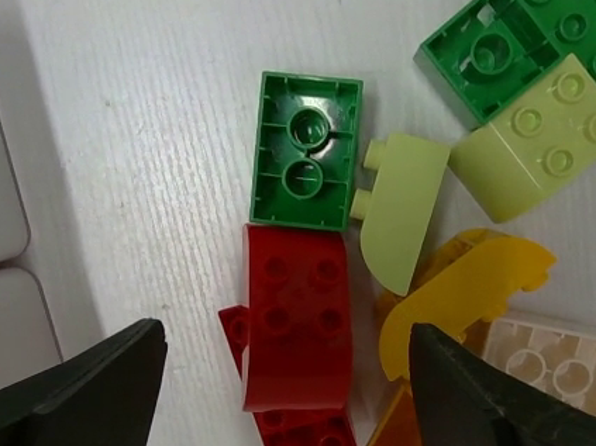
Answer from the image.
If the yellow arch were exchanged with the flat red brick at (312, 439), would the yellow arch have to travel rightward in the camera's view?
no

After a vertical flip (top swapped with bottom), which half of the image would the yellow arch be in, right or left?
right

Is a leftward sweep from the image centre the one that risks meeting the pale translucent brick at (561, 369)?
no

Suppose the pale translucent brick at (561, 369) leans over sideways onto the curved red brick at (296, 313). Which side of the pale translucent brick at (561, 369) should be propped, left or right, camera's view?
left

